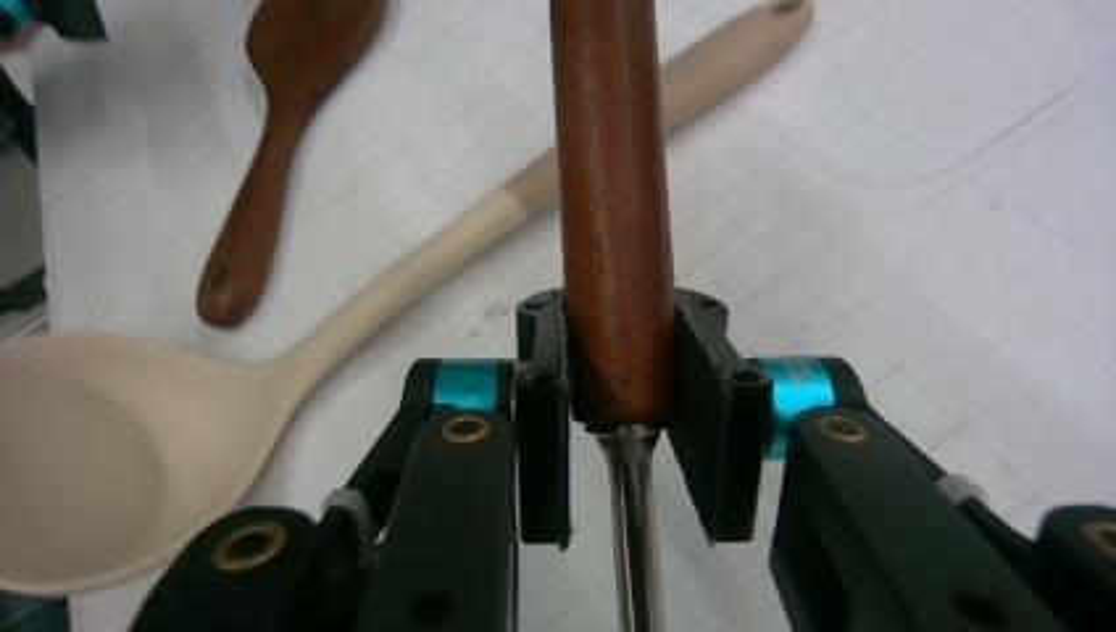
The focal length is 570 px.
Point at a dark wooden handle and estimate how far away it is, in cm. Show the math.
Location: (617, 264)
Edges: (560, 215), (666, 208)
Span in the image = √((666 - 560)² + (215 - 208)²) = 106 px
Real span ≈ 1.8 cm
Depth = focal length · real span / span in the image = 570 · 1.8 / 106 = 9.7 cm
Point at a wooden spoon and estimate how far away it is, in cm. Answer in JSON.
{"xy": [309, 43], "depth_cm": 27.1}
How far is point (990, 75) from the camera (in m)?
0.182
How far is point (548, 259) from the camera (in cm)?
19.2
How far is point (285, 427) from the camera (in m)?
0.188
